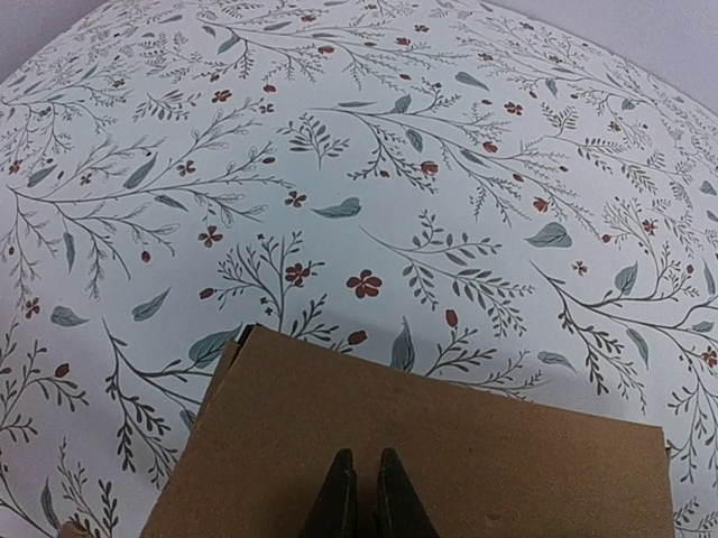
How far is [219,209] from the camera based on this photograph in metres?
0.219

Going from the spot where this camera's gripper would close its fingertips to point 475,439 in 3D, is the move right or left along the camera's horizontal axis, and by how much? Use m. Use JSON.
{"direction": "right", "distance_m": 0.036}

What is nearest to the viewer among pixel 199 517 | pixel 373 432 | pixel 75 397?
pixel 199 517

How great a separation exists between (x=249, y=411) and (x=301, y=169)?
0.165m

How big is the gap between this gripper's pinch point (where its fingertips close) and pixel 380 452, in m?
0.015

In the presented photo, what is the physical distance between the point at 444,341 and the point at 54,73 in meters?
0.501

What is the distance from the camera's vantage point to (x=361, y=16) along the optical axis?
34.5cm

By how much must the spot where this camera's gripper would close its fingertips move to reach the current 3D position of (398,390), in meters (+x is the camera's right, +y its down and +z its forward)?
(0.011, -0.012, 0.027)

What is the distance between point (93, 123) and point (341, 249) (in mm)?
254

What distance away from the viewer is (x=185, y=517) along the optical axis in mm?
83

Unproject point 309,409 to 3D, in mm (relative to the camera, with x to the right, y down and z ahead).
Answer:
(-16, 45, 113)

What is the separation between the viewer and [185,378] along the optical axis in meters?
0.170

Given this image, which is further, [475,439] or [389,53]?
[389,53]

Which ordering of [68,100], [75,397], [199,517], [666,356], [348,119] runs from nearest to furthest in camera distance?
[199,517] → [75,397] → [666,356] → [348,119] → [68,100]

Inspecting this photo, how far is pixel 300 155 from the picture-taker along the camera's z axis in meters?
0.240

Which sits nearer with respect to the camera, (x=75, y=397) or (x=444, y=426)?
(x=444, y=426)

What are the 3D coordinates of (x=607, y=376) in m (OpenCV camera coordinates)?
(0.137, 0.061, 0.177)

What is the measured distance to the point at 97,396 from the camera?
0.161m

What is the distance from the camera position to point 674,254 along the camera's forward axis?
21.8cm

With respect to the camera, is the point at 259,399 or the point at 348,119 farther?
the point at 348,119

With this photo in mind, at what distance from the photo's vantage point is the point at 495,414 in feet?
0.384

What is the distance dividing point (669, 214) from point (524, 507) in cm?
26.8

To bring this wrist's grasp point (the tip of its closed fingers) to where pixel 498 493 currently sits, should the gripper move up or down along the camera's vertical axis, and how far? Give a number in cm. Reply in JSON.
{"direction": "down", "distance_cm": 1.8}

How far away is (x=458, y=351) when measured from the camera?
18.3 centimetres

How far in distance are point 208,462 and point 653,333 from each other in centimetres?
24.7

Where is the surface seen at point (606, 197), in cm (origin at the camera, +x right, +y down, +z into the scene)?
(18.0, -5.0, 23.8)

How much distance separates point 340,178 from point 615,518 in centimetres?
22.3
